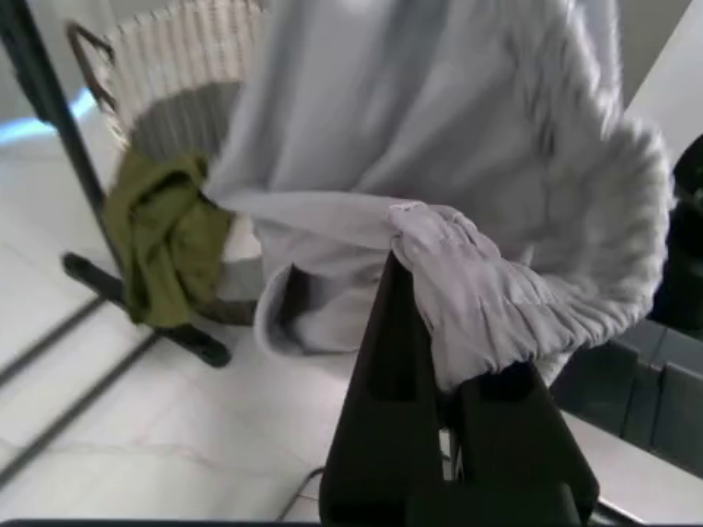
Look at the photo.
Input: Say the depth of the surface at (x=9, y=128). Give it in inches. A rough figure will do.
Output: Approx. 48 in.
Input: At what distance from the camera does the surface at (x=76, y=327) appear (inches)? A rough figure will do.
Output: Approx. 36 in.
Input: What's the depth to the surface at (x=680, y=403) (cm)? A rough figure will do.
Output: Approx. 33 cm.
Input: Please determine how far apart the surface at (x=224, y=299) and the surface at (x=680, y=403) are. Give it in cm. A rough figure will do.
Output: Approx. 65 cm.
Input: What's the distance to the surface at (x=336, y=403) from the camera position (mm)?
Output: Approx. 859 mm.
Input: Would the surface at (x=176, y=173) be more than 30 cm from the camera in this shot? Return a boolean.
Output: True
